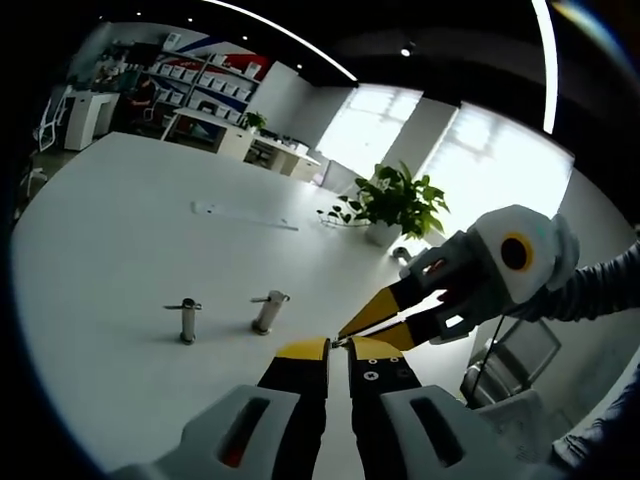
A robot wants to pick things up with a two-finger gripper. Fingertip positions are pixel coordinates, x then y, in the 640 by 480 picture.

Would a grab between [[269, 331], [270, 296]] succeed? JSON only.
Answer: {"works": true}

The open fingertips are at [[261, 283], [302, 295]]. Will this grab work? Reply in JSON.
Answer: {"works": false, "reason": "misses"}

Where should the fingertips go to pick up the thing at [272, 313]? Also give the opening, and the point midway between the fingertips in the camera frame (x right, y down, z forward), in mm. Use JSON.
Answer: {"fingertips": [[241, 302], [288, 314]], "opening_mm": 62, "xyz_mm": [-84, 78, 242]}

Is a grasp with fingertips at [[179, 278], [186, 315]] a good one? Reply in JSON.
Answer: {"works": false, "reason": "finger_hits_object"}

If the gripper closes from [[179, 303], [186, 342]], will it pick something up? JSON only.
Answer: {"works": true}

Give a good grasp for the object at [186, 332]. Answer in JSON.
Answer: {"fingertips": [[179, 301], [190, 344]]}

